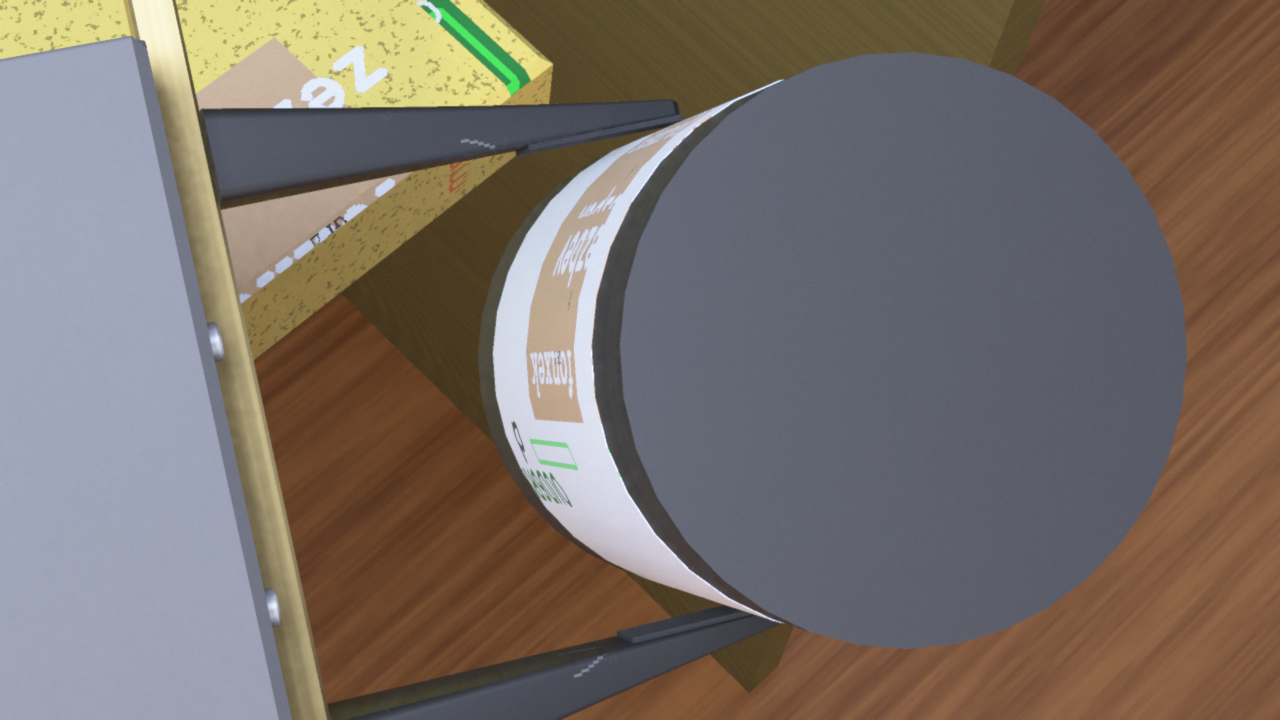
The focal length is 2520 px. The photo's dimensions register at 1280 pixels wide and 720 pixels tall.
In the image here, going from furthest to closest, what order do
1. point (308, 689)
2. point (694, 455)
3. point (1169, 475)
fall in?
point (1169, 475) → point (308, 689) → point (694, 455)

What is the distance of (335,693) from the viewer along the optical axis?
3.887 ft

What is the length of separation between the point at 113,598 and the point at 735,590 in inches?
3.10

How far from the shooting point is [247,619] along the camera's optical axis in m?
0.31

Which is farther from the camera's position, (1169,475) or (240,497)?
(1169,475)

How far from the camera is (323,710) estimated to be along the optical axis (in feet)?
1.08

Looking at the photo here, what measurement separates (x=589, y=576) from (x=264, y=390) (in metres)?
0.19

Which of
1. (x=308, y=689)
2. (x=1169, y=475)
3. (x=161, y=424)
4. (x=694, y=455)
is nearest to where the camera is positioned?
(x=694, y=455)

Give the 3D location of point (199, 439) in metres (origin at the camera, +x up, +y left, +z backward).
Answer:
(-0.010, 0.054, -0.307)

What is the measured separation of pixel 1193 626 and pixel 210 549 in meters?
0.99

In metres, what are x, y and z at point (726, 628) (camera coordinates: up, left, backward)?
(-0.036, -0.012, -0.342)

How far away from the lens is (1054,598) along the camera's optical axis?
28.6 cm

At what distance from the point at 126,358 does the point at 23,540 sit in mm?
25

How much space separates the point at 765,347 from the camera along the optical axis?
279 mm

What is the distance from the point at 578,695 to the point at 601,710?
2.842ft

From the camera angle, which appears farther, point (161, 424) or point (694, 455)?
point (161, 424)

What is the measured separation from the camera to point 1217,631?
124.0 cm

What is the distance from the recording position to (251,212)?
48.9cm

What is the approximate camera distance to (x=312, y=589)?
120.7 cm

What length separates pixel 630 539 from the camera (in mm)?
311

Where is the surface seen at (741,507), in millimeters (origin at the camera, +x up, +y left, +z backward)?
(-16, -11, -278)

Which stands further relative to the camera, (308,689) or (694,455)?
(308,689)

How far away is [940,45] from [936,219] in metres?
0.46
